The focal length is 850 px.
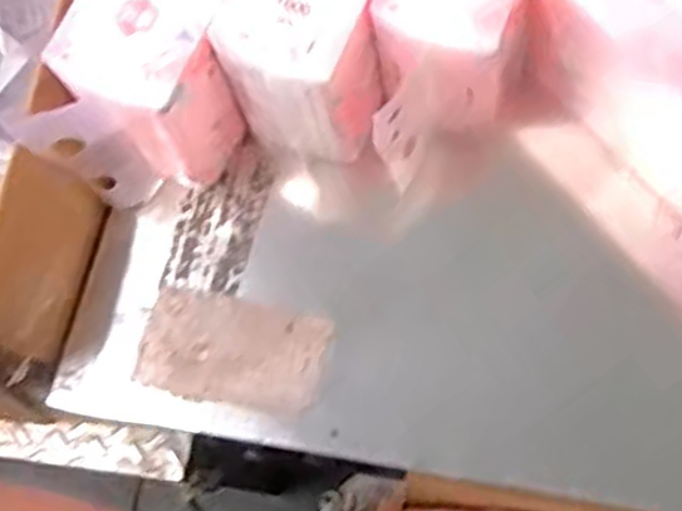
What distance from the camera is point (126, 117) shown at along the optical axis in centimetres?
55.1

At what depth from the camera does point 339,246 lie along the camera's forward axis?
30.26 inches

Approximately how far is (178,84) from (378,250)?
291mm

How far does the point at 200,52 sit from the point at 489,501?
1.186ft

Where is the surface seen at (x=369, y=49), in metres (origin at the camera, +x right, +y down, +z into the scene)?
(0.021, -0.140, 0.572)

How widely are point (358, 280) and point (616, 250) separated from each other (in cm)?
23.2

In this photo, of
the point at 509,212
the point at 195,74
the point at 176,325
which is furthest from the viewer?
the point at 509,212

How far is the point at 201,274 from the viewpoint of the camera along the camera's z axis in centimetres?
63.2

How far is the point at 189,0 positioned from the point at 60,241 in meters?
0.199

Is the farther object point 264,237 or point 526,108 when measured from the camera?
point 264,237

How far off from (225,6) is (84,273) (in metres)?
0.228

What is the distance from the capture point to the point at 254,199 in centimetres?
64.5

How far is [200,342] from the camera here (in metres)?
0.615

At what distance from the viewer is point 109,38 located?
0.553 metres

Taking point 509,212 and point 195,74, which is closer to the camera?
point 195,74

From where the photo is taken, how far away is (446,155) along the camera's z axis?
68.4 centimetres

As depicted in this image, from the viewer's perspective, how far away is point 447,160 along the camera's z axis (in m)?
0.695

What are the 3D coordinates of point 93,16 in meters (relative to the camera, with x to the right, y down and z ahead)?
(-0.154, -0.152, 0.557)

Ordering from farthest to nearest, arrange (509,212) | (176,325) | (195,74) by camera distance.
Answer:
(509,212) > (176,325) > (195,74)

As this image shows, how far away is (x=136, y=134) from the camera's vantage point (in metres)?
0.591

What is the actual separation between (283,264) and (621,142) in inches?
12.48

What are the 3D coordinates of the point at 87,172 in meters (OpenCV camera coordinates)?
(-0.171, -0.058, 0.610)

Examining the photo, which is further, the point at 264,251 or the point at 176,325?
the point at 264,251
